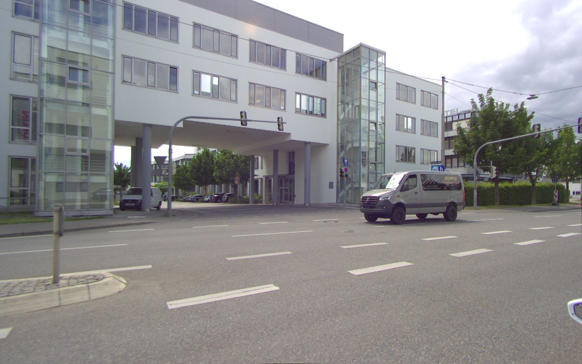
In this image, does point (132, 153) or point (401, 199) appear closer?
point (401, 199)

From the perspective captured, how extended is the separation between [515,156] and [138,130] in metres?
33.9

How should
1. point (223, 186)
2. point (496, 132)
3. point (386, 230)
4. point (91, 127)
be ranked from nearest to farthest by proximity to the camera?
1. point (386, 230)
2. point (91, 127)
3. point (496, 132)
4. point (223, 186)

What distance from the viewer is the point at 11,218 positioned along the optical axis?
41.8ft

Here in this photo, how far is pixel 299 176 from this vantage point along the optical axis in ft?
115

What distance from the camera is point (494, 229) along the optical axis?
1018cm

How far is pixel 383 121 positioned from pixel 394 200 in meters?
23.7

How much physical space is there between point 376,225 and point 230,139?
26.7 meters

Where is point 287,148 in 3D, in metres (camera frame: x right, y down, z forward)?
(-0.73, -4.34, 37.89)

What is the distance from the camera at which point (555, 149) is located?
116 ft

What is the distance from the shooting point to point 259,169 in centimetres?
5082

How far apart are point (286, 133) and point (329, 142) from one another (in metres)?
4.69

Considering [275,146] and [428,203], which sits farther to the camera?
[275,146]

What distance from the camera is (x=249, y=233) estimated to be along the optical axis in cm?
934

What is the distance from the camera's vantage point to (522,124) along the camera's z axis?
27972mm

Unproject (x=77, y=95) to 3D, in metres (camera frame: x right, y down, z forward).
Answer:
(-12.44, -4.95, 17.23)

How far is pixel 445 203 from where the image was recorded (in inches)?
594

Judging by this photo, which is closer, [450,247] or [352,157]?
[450,247]

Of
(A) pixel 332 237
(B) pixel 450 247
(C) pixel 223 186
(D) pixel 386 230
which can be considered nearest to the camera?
(B) pixel 450 247

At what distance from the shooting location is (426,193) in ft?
47.6

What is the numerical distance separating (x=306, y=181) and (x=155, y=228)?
20220mm

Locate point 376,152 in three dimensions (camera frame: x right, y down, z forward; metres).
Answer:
(9.66, -3.54, 34.57)

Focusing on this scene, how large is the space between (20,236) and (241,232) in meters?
6.48
